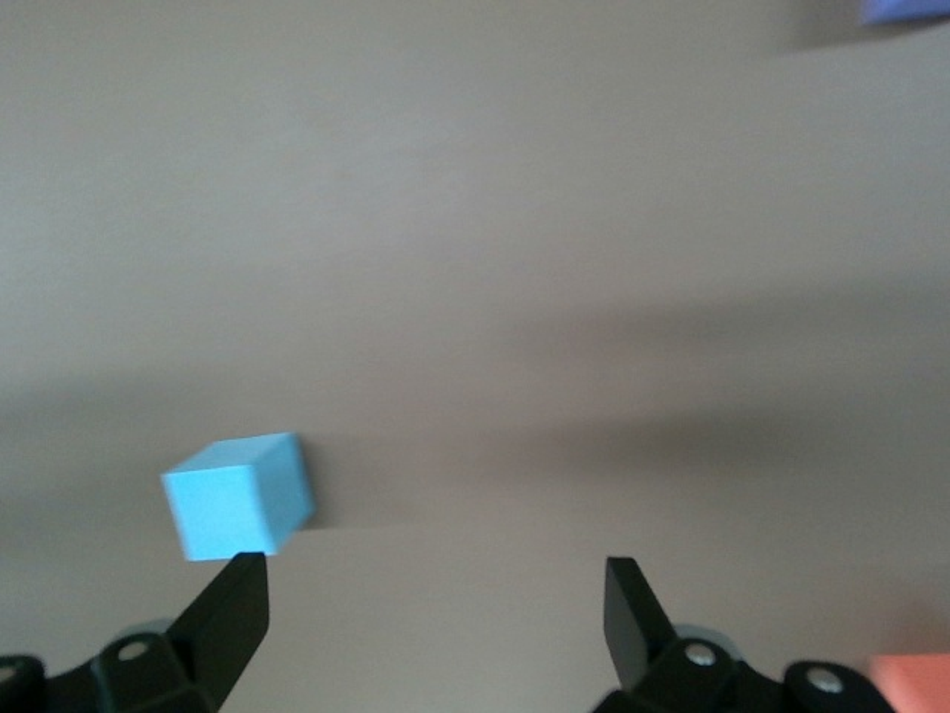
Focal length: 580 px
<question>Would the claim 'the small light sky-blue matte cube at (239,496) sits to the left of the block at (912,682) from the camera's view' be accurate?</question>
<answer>Yes</answer>
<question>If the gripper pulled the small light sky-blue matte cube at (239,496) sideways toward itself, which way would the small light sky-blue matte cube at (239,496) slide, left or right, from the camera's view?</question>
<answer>Right</answer>
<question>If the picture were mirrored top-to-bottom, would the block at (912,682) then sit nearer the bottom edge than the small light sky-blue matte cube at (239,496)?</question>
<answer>No</answer>
